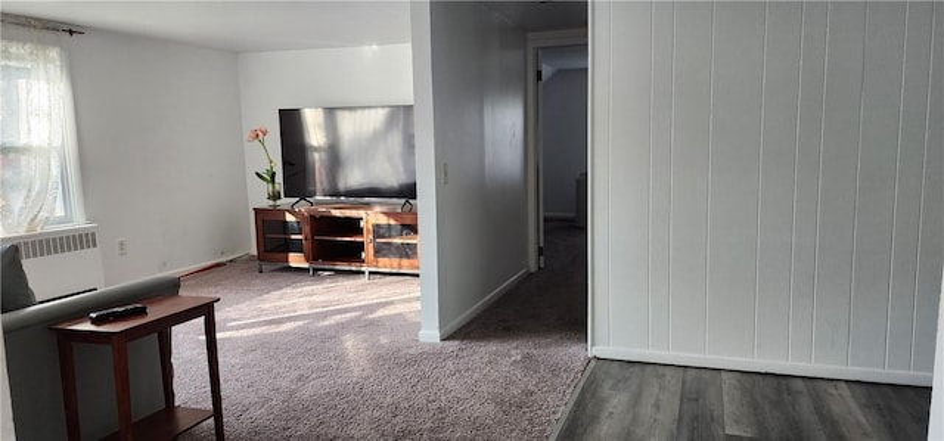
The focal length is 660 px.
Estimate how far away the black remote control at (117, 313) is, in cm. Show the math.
Edges: (89, 320), (147, 307)
Physical span across the line of sight ≈ 19.1 cm
Span in pixels = √((147 - 89)² + (320 - 307)²) = 59 px
Depth = focal length · physical span / span in pixels = 660 · 19.1 / 59 = 213.7 cm
